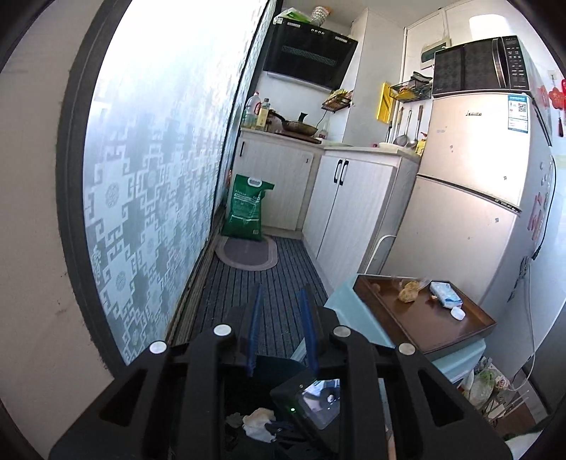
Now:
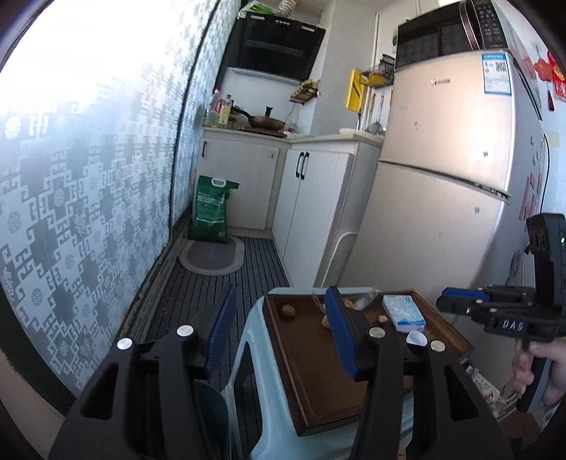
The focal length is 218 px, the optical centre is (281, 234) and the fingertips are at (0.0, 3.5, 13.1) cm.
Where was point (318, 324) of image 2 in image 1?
[394, 298]
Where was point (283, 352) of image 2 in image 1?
[388, 312]
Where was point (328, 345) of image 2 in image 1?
[404, 313]
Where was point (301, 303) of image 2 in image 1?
[382, 283]
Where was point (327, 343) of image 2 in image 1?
[403, 311]
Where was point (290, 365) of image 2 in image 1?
[395, 319]
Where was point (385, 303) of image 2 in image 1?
[433, 287]
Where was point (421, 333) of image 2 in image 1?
[460, 309]
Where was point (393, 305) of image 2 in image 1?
[439, 288]
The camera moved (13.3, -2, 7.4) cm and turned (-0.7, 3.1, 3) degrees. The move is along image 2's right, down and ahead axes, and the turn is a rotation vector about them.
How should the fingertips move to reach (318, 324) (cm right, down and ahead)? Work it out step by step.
Match in image 1: (394, 298)
Lens distortion: too large to triangulate
Depth: about 25.1 cm
Right of the camera: about 4.6 cm
Down from the camera: about 11.1 cm
From the fingertips = (right, down, depth) - fingertips = (4.6, 11.1, 25.1) - (0.0, 3.5, 13.1) = (4.6, 7.6, 12.0) cm
Between the fingers? no
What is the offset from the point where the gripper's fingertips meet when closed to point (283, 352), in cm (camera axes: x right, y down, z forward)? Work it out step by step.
Match in image 1: (388, 312)
Lens distortion: too large to triangulate
Depth: about 18.5 cm
Right of the camera: about 0.2 cm
Down from the camera: about 11.2 cm
From the fingertips = (right, down, depth) - fingertips = (0.2, 11.2, 18.5) - (0.0, 3.5, 13.1) = (0.2, 7.7, 5.4) cm
Between the fingers? no
